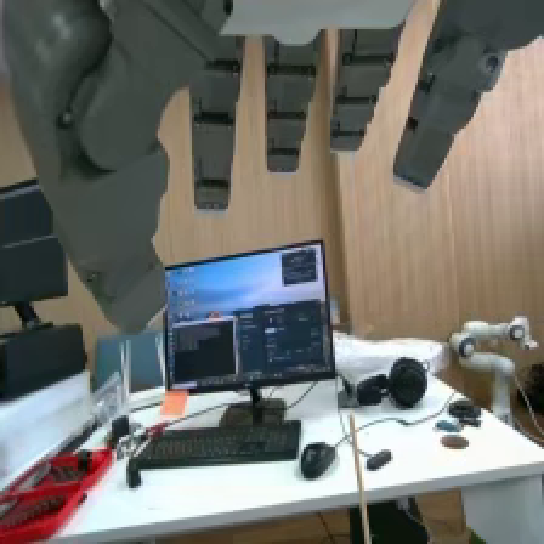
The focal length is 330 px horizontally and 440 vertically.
Estimate the camera's range to the monitor at column 258, row 319. In m, please. Answer: 1.049 m.
how long the monitor at column 258, row 319 is? In m, please. Answer: 0.525 m.
